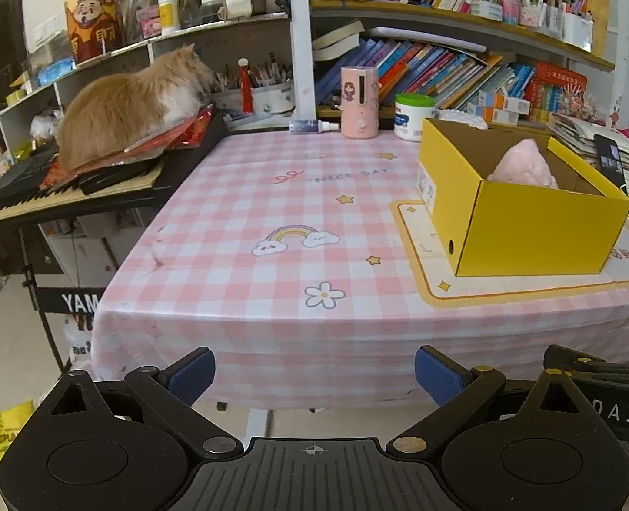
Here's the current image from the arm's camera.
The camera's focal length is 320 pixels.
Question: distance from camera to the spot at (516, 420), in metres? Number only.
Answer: 0.059

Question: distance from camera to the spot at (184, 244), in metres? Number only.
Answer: 0.405

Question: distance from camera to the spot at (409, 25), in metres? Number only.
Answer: 0.676

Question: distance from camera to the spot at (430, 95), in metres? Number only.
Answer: 0.763

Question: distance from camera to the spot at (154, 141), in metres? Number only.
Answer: 0.585

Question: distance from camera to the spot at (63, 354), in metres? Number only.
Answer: 1.082

